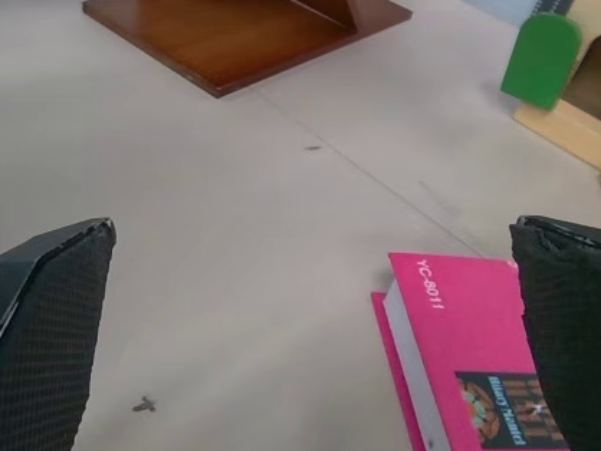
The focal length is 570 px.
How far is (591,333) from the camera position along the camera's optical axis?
0.080 meters

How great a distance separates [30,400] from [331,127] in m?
0.347

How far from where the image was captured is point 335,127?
0.400 meters

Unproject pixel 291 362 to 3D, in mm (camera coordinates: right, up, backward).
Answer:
(-4, -58, -248)

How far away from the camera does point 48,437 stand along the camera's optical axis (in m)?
0.072

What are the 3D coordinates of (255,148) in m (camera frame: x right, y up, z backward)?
(-0.029, 0.049, -0.357)

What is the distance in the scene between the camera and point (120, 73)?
383 millimetres

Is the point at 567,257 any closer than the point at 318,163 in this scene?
Yes

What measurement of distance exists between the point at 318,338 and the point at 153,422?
0.083 metres

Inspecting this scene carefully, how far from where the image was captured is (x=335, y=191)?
345 millimetres

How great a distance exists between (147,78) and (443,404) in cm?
28.8

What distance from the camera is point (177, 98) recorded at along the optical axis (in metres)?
0.377

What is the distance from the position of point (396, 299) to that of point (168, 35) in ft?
0.906

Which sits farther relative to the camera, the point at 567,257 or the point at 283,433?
the point at 283,433

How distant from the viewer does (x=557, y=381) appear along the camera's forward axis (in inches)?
3.53

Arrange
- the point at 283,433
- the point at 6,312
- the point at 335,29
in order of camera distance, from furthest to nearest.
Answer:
the point at 335,29
the point at 283,433
the point at 6,312

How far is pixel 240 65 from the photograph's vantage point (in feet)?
1.321

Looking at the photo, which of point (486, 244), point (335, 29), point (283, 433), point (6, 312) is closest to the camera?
point (6, 312)

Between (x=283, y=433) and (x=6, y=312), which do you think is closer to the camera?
(x=6, y=312)

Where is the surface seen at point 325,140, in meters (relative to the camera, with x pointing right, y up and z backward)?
(0.017, 0.058, -0.385)

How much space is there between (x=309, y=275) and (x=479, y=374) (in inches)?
3.69

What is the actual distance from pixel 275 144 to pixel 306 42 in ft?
0.427

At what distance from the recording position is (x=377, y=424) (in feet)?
0.779
